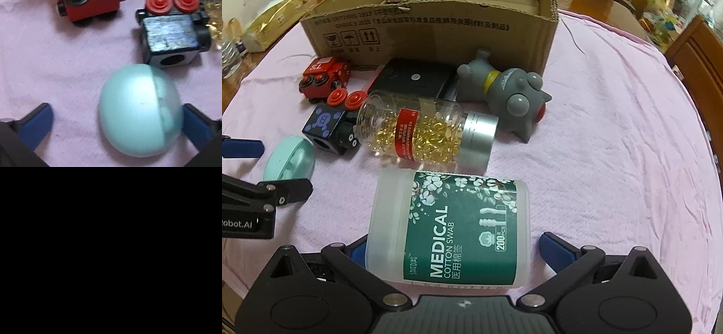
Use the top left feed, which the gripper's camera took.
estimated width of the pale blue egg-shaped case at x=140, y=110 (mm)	51
